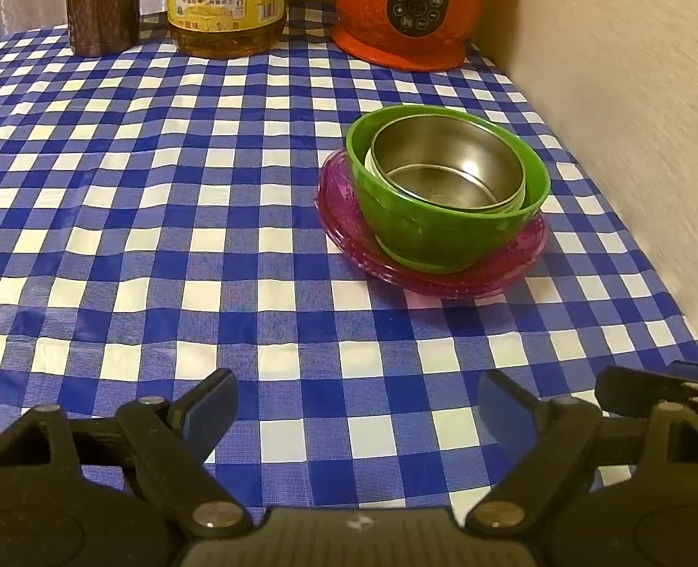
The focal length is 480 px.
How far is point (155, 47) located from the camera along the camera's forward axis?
0.582 meters

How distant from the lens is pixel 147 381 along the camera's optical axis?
28.5 centimetres

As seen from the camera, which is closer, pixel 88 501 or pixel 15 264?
pixel 88 501

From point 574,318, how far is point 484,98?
1.153 ft

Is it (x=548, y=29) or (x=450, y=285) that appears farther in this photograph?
(x=548, y=29)

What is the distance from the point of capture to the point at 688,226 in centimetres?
36.9

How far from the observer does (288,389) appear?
296 mm

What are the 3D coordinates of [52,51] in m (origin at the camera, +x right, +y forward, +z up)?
(-0.447, 0.555, 0.338)

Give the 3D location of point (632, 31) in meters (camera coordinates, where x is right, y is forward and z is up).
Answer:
(0.302, 0.395, 0.265)

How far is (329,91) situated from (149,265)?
320 millimetres

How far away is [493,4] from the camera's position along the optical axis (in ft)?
2.138

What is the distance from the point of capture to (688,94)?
1.126 feet

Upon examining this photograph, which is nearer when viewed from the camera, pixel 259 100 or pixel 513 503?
pixel 513 503

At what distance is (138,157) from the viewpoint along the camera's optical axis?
0.426m

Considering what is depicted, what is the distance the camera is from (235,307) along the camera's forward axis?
1.086 feet

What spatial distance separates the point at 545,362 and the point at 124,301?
30.9cm

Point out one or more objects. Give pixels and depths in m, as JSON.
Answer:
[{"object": "checked tablecloth", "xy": [114, 213], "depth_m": 0.374}, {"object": "steel bowl", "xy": [446, 168], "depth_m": 0.372}, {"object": "green bowl", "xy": [436, 233], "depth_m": 0.294}]

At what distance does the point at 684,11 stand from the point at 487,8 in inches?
16.14
